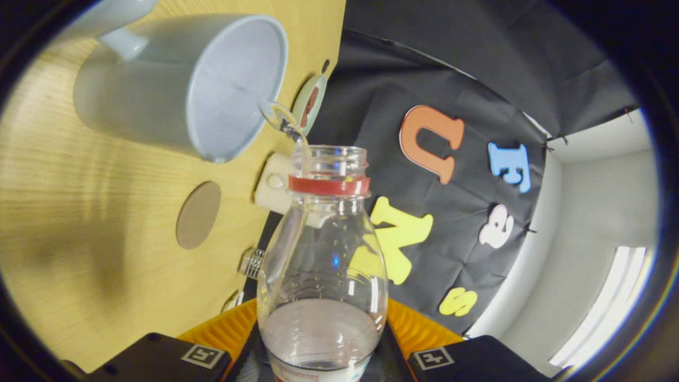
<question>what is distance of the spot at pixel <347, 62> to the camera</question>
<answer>around 83.9 cm</answer>
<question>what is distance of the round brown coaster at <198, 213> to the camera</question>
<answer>around 27.0 cm</answer>
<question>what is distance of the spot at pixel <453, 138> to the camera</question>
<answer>around 92.9 cm</answer>
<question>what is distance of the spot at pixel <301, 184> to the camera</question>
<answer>around 8.9 cm</answer>
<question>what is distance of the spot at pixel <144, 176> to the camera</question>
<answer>around 14.6 cm</answer>
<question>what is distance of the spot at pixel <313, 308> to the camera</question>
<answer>around 7.9 cm</answer>
